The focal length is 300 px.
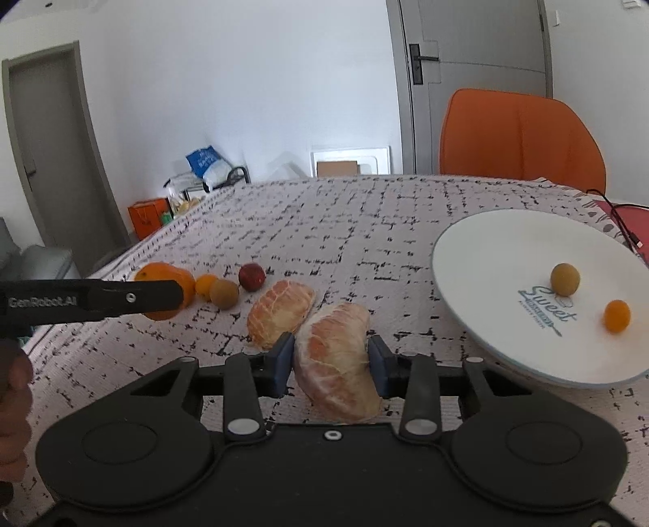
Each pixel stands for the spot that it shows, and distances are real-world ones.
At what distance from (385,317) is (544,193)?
35.0 cm

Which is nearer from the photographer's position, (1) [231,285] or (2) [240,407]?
(2) [240,407]

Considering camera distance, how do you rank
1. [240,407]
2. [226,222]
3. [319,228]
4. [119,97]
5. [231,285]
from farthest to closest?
[119,97] > [226,222] > [319,228] > [231,285] > [240,407]

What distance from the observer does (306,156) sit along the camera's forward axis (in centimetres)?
176.9

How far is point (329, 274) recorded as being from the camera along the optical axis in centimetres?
27.4

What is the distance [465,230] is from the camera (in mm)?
245

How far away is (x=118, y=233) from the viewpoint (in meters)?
2.289

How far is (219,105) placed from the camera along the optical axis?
168.9 cm

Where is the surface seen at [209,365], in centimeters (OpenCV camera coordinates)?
(-9.0, 7.1, 20.0)

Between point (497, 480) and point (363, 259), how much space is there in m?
0.252

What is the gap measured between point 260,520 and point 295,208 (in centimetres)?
40.8

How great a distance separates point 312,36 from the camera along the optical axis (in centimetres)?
132.9

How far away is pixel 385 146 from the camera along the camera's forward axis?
161.2 centimetres

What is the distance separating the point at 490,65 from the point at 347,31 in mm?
790

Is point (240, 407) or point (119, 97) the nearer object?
point (240, 407)

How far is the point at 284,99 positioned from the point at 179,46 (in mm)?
933

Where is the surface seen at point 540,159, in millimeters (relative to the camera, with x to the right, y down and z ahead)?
(533, -277, 608)

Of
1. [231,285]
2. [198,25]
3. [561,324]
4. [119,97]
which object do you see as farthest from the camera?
[119,97]

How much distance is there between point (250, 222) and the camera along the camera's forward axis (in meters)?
0.399

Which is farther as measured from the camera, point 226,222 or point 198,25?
point 198,25

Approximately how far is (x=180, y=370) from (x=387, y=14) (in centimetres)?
177.4

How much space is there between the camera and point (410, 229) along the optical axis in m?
0.317

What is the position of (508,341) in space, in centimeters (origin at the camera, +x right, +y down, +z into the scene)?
(11.6, 4.9, 17.3)
